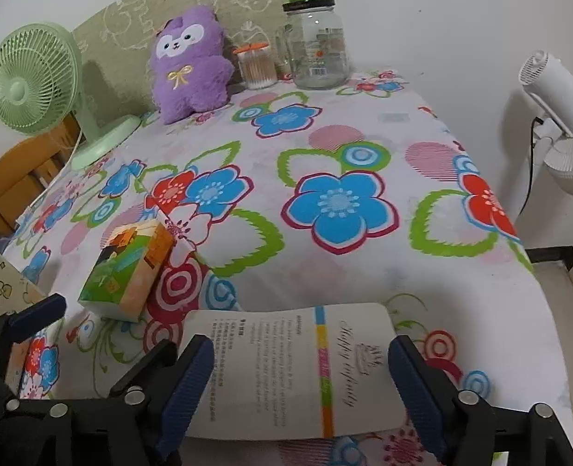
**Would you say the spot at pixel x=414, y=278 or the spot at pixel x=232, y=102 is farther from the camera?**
the spot at pixel x=232, y=102

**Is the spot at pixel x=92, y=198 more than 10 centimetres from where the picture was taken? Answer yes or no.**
yes

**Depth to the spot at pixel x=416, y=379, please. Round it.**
8 centimetres

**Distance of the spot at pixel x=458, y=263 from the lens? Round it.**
14 centimetres

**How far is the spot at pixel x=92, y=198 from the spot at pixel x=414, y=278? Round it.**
38 centimetres

